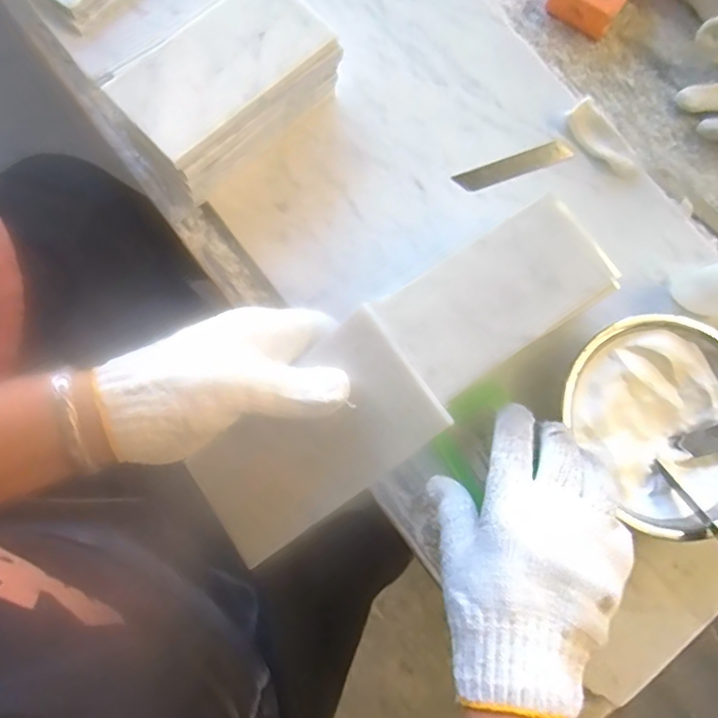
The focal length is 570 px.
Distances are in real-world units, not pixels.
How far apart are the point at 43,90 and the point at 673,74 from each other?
1323 mm

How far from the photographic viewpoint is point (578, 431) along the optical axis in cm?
38.9

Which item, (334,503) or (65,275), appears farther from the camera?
(65,275)

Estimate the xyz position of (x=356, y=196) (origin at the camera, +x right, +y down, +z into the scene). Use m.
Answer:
(-0.002, -0.131, 0.462)

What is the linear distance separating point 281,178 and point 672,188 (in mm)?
330

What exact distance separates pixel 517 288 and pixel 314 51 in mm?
224

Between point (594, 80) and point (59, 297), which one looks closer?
point (59, 297)

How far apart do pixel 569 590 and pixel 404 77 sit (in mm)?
413

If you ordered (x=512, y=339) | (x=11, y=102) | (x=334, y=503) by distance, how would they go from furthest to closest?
(x=11, y=102) → (x=512, y=339) → (x=334, y=503)

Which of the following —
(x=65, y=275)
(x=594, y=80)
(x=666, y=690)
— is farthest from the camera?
(x=666, y=690)

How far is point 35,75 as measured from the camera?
128.6 cm

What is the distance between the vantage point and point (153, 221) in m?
0.468

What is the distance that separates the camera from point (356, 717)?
101.7 centimetres

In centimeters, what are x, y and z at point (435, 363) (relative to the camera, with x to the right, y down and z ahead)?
(5.0, 0.3, 37.3)

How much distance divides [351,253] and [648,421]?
253mm

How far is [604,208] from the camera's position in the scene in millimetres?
469

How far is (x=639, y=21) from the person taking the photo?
0.523 metres

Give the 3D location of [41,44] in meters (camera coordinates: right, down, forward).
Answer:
(-0.275, -0.273, 0.496)

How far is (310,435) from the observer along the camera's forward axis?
308 millimetres

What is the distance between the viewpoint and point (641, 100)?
506mm

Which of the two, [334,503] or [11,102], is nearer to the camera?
[334,503]

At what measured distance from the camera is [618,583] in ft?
1.025

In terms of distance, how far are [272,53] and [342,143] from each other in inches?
3.32
